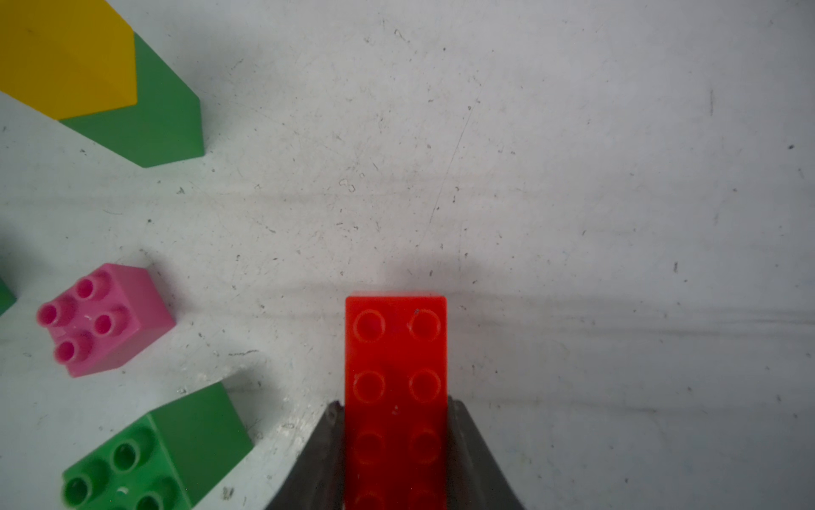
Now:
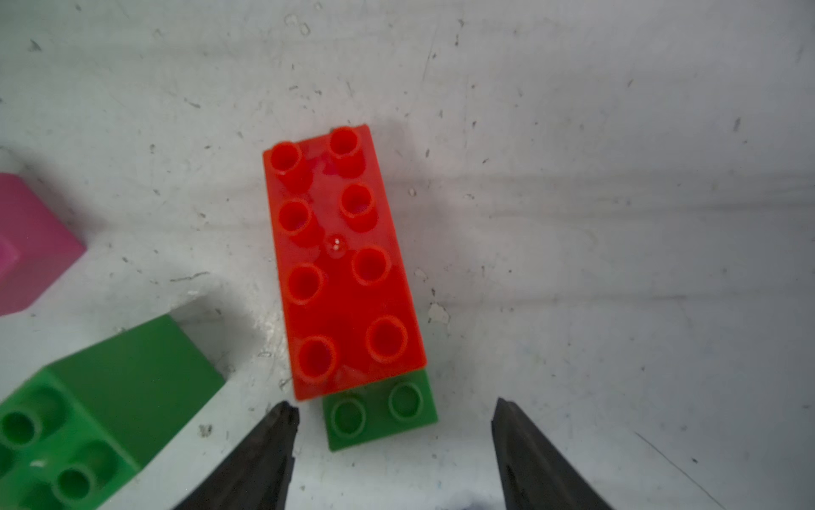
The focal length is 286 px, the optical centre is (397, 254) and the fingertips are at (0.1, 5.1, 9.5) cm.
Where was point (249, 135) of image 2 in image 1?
[304, 253]
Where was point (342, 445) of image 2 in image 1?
out of view
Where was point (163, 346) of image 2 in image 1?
[215, 408]
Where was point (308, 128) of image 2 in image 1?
[346, 251]
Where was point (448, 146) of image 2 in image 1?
[447, 269]
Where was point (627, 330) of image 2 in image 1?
[606, 438]
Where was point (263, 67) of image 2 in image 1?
[321, 210]
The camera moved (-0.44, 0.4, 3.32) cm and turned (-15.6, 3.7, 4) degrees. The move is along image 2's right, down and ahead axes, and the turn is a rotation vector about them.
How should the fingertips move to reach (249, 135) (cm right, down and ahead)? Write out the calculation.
Same point in image 1: (304, 253)
Lens distortion: small, but non-square pixels can throw off triangulation
Estimated depth ≈ 9.8 cm
Right of the camera ≈ -5.1 cm
Down from the camera ≈ -3.8 cm
From the fingertips = (right, down, depth) - fingertips = (-5.1, -3.8, 9.8) - (0.1, 5.1, 9.5) = (-5.2, -8.9, 0.3) cm
Between the fingers? no
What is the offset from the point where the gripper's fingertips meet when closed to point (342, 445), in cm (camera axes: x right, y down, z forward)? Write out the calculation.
Same point in image 1: out of view, so can't triangulate
Estimated depth ≈ 7.9 cm
Right of the camera ≈ -1.5 cm
Down from the camera ≈ 4.9 cm
From the fingertips = (right, down, depth) - fingertips = (-1.5, 4.9, 7.9) - (0.1, 5.1, 9.5) = (-1.6, -0.2, -1.6) cm
Between the fingers? yes
